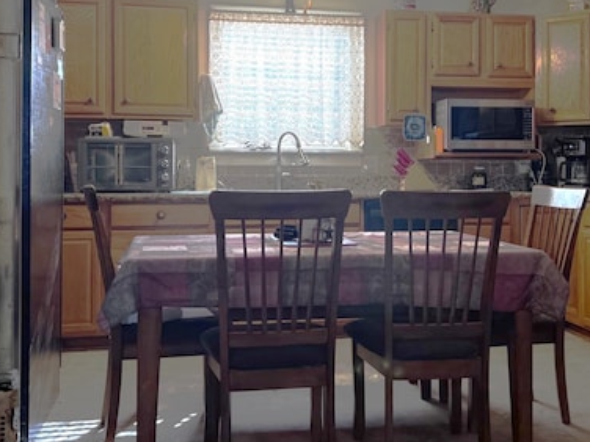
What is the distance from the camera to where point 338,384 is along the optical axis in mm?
3549

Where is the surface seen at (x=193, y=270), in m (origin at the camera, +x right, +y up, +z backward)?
(-0.32, -0.15, -2.40)

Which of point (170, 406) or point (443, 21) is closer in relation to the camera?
point (170, 406)

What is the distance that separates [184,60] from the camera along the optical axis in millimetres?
4738

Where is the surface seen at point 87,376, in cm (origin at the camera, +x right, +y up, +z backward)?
(-101, -75, -380)

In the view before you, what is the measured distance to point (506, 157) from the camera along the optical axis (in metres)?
5.14

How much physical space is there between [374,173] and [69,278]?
7.11 ft

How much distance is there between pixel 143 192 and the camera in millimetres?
4573

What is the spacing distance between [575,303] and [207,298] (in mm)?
2926

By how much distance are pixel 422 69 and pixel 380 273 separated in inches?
112

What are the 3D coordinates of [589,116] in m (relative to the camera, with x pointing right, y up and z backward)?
(1.93, 0.68, -4.76)

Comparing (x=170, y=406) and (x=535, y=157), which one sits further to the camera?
(x=535, y=157)

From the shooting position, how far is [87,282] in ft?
14.4

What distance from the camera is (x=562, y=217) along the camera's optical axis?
3089 millimetres

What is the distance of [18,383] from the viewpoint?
8.97ft

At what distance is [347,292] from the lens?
2.49 meters

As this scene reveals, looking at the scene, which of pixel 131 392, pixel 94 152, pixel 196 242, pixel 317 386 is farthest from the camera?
pixel 94 152

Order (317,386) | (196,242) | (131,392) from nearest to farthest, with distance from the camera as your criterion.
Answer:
(317,386), (196,242), (131,392)

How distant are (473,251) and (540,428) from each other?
0.84 metres

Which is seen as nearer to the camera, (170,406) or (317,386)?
(317,386)

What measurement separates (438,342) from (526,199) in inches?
102

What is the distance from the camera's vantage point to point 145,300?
2409mm

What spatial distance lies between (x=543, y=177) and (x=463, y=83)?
96 centimetres
